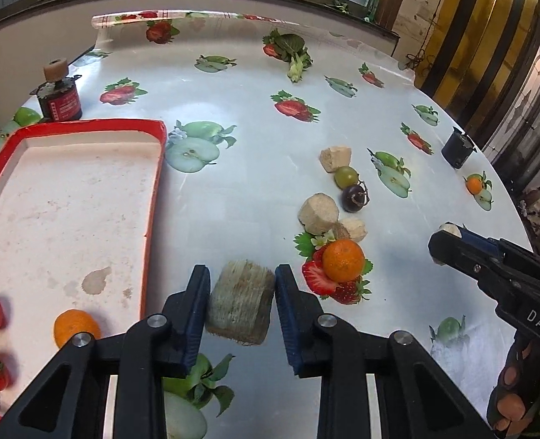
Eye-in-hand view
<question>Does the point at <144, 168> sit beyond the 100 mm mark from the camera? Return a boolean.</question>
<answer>true</answer>
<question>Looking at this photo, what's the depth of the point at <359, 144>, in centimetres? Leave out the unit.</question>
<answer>35.4</answer>
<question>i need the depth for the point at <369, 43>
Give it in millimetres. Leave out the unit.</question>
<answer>1109</answer>
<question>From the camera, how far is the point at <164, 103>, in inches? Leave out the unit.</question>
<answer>12.0</answer>
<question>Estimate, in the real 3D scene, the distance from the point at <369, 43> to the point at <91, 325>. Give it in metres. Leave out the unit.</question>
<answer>1.587</answer>
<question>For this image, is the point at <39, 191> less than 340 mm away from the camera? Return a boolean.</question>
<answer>true</answer>
